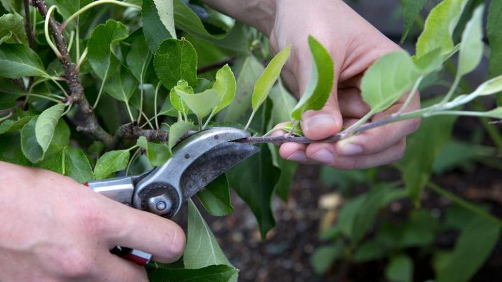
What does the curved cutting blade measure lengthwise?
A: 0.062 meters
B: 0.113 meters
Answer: A: 0.062 meters
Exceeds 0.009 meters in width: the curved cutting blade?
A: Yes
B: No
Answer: A: Yes
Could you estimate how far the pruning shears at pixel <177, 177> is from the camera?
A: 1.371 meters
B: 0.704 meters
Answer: B: 0.704 meters
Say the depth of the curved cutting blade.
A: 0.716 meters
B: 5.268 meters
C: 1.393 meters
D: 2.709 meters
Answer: A: 0.716 meters
